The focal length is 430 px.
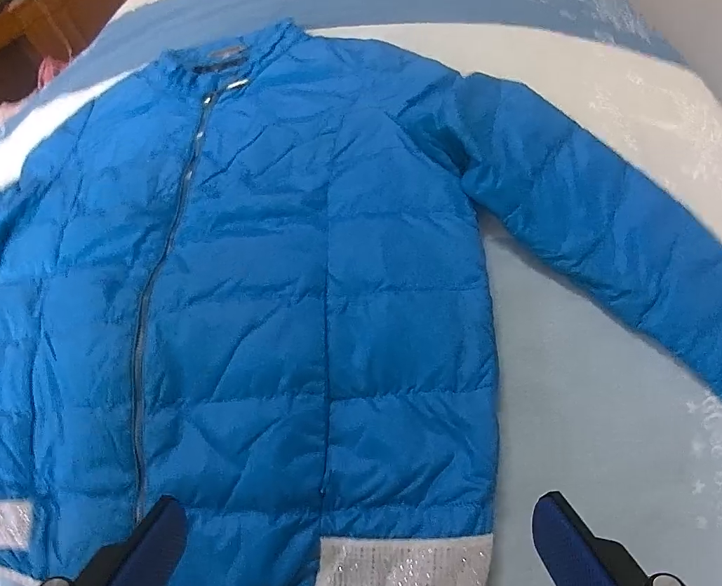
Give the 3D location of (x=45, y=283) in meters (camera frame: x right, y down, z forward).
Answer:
(-0.252, -0.020, 0.281)

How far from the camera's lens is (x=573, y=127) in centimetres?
29.4

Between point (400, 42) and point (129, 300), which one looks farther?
point (400, 42)

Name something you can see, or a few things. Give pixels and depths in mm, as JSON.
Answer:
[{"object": "blue quilted jacket", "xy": [247, 316], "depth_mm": 248}]

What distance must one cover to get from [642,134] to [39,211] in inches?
22.34

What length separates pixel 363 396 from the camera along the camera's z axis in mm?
229

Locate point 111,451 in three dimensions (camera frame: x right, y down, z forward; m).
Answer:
(-0.154, 0.090, 0.219)

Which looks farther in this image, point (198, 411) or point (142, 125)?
point (142, 125)

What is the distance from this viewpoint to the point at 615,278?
0.247m

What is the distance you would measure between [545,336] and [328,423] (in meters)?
0.140

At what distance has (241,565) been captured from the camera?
0.185 meters

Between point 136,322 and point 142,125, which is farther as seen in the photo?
point 142,125

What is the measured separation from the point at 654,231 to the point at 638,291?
0.170ft

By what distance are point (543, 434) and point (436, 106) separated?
0.819 ft

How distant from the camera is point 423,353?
0.239 m

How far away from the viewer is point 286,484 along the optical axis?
0.206 meters

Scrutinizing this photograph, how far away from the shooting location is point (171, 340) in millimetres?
245

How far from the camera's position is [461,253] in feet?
0.870
